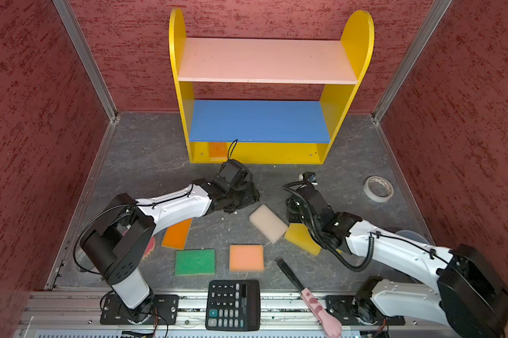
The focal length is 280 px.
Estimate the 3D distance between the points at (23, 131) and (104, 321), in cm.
54.7
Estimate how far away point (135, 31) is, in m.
0.97
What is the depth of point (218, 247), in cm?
86.5
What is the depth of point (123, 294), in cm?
57.8
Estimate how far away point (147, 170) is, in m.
1.05
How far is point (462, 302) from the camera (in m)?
0.42
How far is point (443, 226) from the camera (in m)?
0.89
